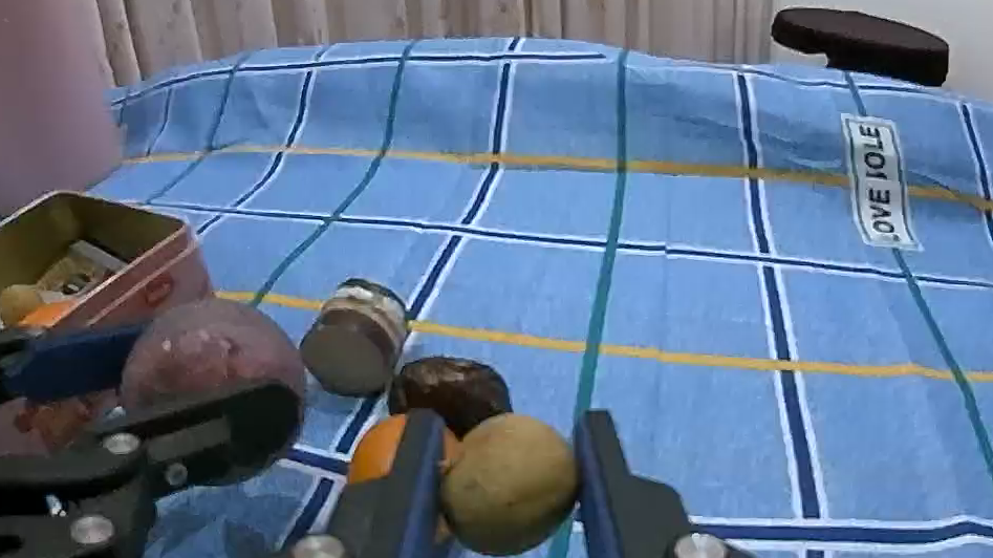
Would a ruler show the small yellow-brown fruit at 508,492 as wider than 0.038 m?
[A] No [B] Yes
A
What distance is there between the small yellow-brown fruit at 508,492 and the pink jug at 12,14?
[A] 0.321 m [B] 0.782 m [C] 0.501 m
C
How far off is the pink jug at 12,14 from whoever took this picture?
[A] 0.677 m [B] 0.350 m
B
